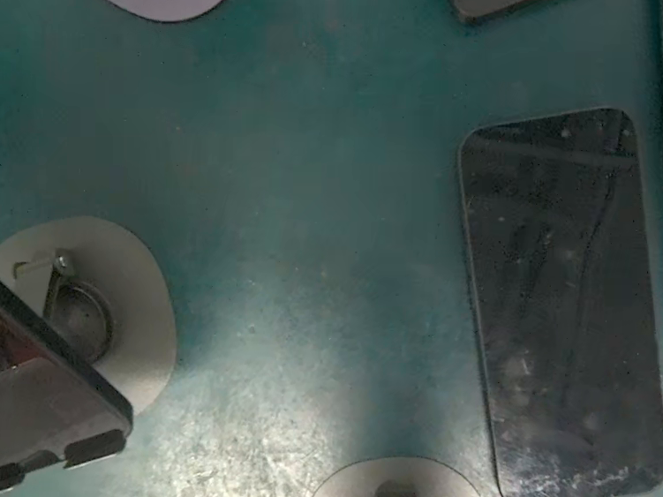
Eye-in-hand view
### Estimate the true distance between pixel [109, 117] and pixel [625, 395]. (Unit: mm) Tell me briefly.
Approximately 236 millimetres.

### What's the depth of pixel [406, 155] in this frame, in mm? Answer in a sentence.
The camera is 246 millimetres from pixel [406, 155].

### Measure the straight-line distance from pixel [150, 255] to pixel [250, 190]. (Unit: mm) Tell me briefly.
Approximately 49 millimetres.

